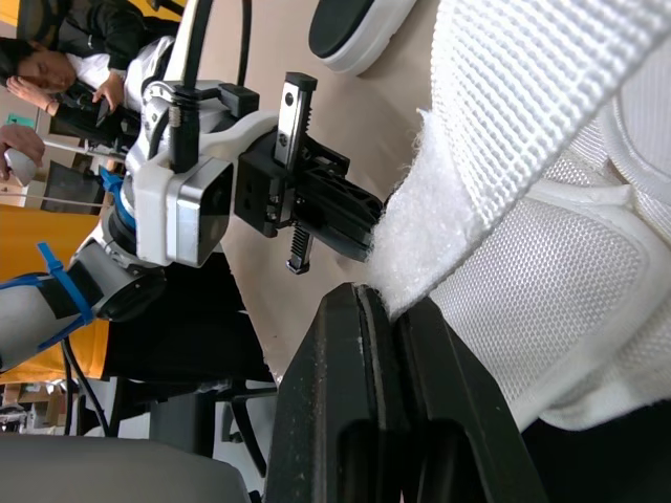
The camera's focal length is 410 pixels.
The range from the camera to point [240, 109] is 0.213 metres.
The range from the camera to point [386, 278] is 0.080 metres.
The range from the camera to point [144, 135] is 0.250 metres.
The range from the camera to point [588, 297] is 0.140 metres.
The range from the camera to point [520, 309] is 0.159 metres.
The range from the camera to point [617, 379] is 0.130 metres.
